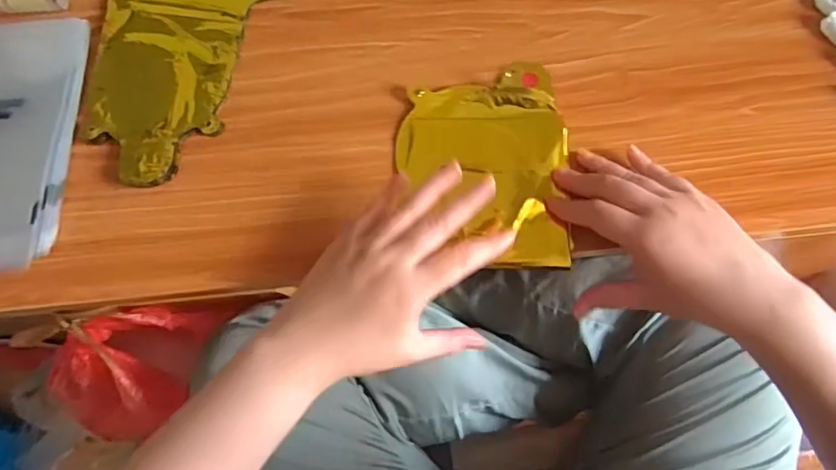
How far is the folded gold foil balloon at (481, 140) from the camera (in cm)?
40.8
